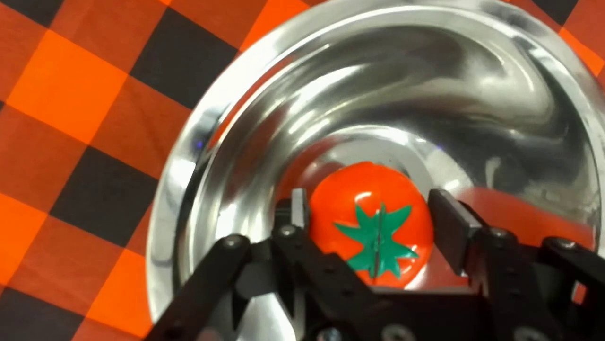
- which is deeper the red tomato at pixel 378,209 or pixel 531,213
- That would be pixel 531,213.
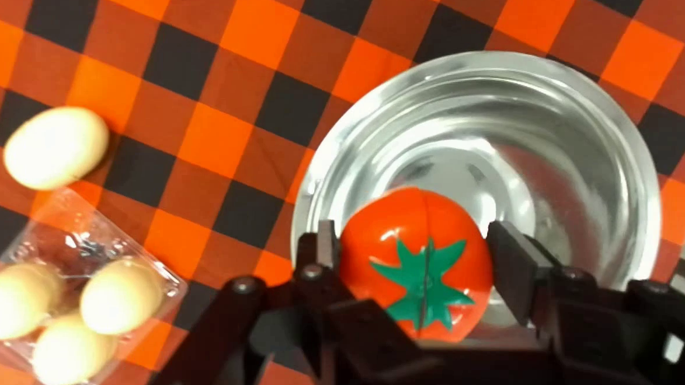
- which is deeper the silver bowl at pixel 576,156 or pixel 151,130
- That would be pixel 151,130.
